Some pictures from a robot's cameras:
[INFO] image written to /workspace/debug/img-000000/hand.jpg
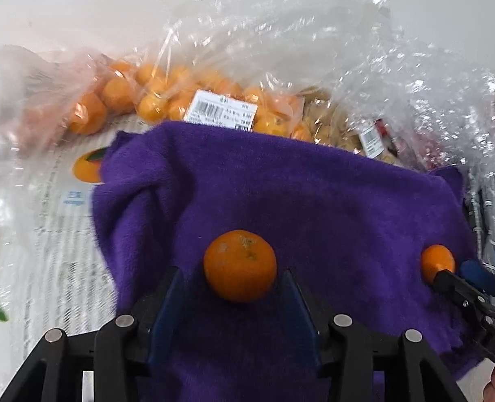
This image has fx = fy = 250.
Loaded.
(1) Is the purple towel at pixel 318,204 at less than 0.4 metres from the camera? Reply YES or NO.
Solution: YES
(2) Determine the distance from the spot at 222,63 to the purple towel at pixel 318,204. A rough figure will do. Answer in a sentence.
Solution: It's about 0.16 metres.
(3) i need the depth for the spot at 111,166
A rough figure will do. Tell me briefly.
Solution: Close to 0.14 metres.
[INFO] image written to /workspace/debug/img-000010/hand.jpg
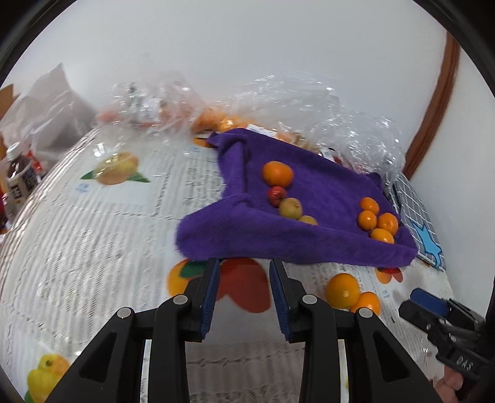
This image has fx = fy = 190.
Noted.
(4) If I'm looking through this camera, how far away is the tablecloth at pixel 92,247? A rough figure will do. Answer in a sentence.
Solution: The depth is 0.12 metres.
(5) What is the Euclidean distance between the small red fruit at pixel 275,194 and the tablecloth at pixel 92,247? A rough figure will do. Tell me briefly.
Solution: Approximately 0.19 metres.
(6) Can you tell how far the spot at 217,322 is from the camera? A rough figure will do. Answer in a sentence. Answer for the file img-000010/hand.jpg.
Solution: It's 0.12 metres away.
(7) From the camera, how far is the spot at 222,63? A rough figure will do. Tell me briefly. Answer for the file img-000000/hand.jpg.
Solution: Depth: 0.21 metres.
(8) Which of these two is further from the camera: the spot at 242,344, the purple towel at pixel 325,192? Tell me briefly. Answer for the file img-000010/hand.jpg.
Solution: Farther: the purple towel at pixel 325,192
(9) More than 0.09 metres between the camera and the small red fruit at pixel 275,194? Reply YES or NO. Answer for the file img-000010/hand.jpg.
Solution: YES
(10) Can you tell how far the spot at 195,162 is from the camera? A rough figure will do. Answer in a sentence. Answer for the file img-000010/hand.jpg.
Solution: That's 0.25 metres.
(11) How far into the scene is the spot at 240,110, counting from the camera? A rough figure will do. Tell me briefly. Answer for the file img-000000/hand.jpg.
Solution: About 0.20 metres.
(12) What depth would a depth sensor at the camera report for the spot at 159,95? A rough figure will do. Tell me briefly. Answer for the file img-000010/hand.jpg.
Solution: About 0.23 metres from the camera.
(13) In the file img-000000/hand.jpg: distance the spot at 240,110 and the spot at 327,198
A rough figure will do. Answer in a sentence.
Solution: That's roughly 0.11 metres.
